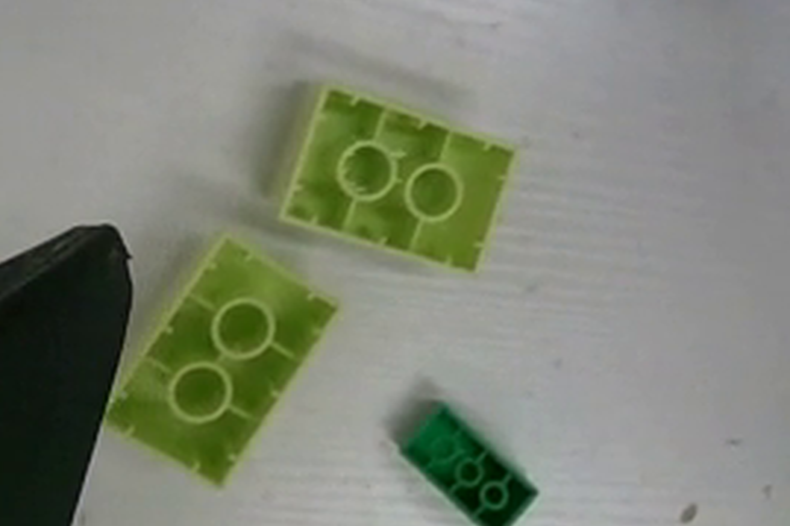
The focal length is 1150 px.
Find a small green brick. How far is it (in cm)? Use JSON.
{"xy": [239, 330], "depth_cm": 24.9}
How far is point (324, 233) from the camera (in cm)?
24.9
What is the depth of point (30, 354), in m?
0.123
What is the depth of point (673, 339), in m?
0.303
